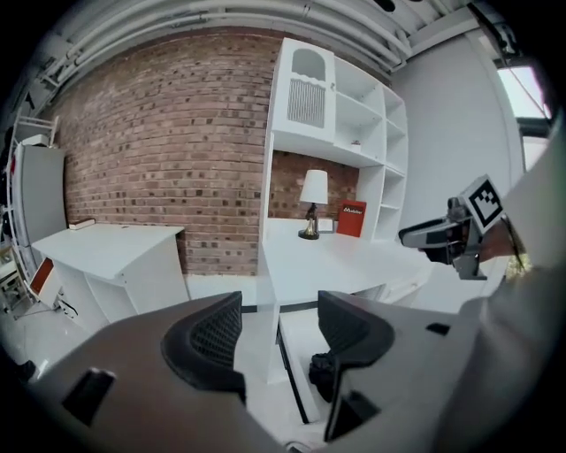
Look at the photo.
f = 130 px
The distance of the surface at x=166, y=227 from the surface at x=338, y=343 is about 1048 millimetres.
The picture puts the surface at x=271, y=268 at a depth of 421 millimetres.
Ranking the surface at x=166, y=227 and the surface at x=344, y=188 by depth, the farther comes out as the surface at x=344, y=188.
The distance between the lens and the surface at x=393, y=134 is 730 millimetres.
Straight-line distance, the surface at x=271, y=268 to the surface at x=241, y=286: 715 millimetres.
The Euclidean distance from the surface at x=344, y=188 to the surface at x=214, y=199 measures 951 millimetres.
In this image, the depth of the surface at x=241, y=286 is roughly 981 millimetres.
